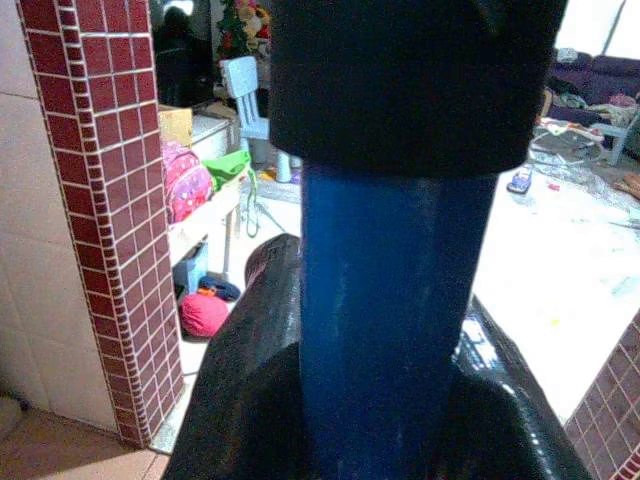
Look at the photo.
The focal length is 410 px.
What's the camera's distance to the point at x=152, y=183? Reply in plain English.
The depth of the point at x=152, y=183 is 73.9 cm.
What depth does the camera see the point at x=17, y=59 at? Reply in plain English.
Seen from the camera, the point at x=17, y=59 lies at a depth of 55.7 cm.
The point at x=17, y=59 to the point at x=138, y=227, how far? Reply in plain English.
Going straight from the point at x=17, y=59 to the point at x=138, y=227 covers 29.2 cm.
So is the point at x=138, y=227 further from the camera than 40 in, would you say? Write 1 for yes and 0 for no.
0
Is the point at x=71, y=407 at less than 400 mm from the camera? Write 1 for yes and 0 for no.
0
